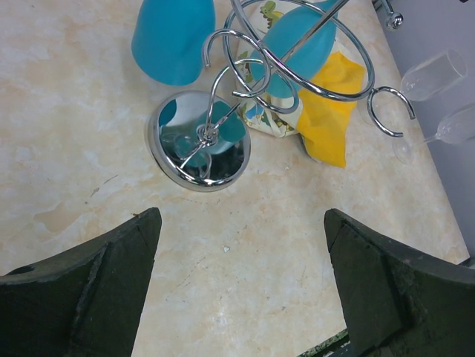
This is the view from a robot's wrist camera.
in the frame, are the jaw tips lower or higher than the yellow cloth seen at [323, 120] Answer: lower
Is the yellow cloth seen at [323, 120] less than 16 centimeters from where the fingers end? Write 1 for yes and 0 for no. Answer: 0
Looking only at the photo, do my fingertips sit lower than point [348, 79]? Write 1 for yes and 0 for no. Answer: 1
